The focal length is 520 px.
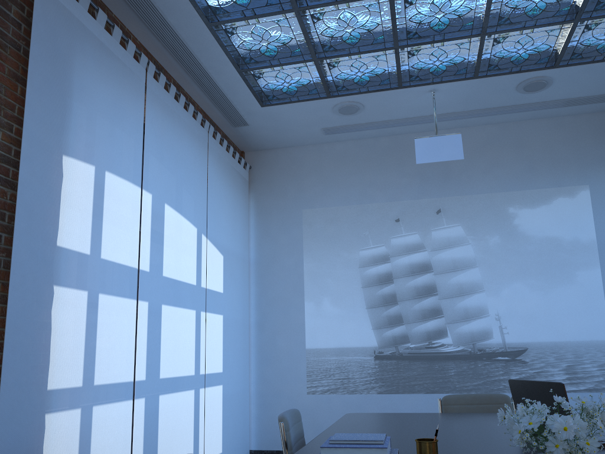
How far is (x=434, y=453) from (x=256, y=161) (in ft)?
18.4

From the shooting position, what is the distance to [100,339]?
3628 mm

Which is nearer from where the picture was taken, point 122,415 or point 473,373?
point 122,415

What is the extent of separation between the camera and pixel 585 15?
4477 millimetres

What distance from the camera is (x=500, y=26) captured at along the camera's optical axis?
15.1 feet

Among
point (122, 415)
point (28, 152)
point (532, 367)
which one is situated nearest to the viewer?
point (28, 152)

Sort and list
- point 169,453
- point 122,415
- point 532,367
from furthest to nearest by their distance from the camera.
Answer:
point 532,367 > point 169,453 > point 122,415

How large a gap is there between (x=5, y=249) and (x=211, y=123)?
11.9 feet

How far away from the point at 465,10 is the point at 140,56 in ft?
9.06

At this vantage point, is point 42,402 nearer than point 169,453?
Yes

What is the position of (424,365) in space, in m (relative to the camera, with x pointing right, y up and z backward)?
(1.44, -1.39, -6.19)

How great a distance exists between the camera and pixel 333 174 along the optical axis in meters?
6.90

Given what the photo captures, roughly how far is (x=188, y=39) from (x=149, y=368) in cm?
286

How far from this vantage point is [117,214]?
394 cm

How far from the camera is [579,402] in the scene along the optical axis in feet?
4.51

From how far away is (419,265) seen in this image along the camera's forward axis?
6427 millimetres

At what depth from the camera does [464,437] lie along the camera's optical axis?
8.58 ft

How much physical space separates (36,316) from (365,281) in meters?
4.20

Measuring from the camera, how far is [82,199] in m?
3.54

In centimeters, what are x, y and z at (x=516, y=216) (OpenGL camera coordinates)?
(257, 37, -627)

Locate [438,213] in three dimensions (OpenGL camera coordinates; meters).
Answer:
(1.68, 0.43, -6.50)

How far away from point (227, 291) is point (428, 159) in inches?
105

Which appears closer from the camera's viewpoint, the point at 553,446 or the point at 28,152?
the point at 553,446
